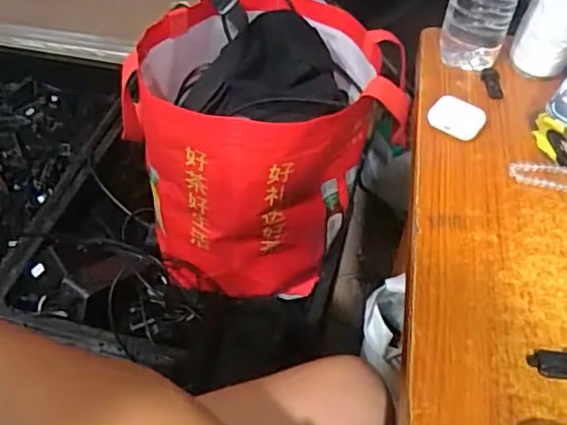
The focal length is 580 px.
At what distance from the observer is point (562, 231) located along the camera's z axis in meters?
0.48

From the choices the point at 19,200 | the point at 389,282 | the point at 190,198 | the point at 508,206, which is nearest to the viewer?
the point at 508,206

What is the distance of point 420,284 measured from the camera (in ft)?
1.44

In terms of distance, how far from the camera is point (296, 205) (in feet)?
2.23

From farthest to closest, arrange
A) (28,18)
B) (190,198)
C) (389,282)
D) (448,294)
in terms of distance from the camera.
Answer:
(28,18), (389,282), (190,198), (448,294)

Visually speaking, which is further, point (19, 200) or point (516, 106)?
point (19, 200)

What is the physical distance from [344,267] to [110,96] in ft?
1.90

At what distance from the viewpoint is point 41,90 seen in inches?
43.66

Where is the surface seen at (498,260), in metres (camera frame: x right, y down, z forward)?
(0.168, 0.037, 0.455)

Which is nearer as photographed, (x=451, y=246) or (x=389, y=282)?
(x=451, y=246)

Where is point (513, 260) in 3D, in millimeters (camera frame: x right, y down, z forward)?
(181, 37, 456)

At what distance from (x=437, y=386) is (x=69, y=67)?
1004mm

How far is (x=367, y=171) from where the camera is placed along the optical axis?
45.23 inches

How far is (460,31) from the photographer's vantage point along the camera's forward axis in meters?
0.61

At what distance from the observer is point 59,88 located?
114.2 centimetres

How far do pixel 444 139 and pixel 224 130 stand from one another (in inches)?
8.46

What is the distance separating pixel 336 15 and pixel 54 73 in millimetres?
663

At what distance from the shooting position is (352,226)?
1234 mm

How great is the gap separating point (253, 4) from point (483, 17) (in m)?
0.32

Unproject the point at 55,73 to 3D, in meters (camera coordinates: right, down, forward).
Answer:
(-0.453, -0.278, 1.145)

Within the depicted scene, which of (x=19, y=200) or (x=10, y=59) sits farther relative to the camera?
(x=10, y=59)

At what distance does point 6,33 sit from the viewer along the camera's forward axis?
166.1 centimetres

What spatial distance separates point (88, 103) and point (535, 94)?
0.81 metres
